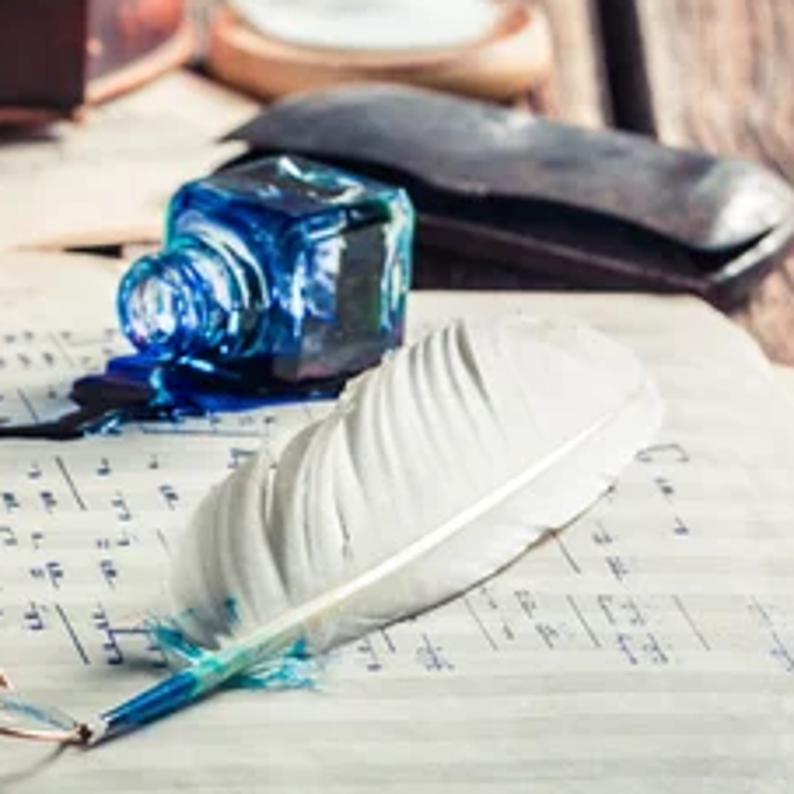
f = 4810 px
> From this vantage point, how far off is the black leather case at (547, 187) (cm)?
around 116.0 centimetres
